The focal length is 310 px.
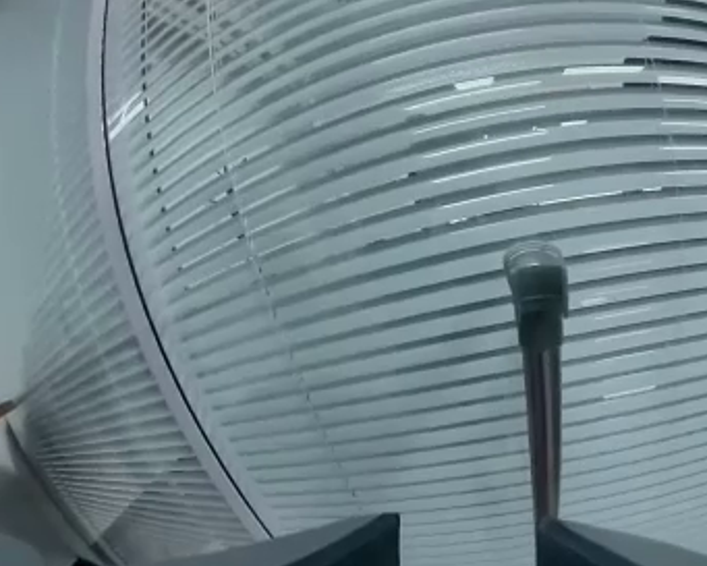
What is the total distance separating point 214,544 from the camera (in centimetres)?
46.4

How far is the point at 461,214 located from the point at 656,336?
198 mm

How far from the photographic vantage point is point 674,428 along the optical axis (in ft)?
0.560

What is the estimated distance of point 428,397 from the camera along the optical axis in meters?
0.267

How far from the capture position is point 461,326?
249 millimetres

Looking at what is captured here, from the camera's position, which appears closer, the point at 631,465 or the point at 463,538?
the point at 631,465

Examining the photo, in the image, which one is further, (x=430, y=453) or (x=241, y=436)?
(x=241, y=436)

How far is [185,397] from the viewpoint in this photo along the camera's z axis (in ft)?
1.231

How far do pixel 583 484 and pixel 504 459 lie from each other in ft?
0.313

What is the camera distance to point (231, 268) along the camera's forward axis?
0.328m

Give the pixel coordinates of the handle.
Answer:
(538, 388)

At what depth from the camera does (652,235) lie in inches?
7.09

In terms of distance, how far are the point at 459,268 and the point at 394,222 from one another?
0.063m

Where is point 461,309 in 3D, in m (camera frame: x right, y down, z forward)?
(0.086, 0.020, 0.247)

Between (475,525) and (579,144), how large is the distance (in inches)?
15.65

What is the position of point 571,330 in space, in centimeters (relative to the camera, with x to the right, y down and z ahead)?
(17.4, 3.1, 21.2)

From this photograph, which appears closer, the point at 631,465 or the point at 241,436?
the point at 631,465

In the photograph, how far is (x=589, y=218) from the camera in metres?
0.201
